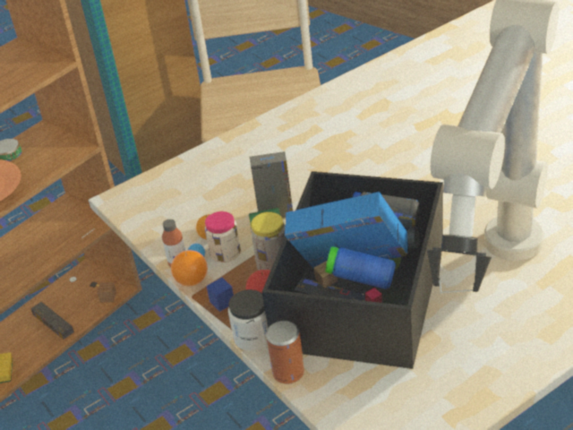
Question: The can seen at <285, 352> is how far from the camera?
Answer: 1.99 metres

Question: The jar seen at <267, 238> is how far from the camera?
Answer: 2.23 metres

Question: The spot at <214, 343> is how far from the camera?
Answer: 3.38 metres

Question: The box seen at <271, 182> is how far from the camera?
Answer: 2.39 metres

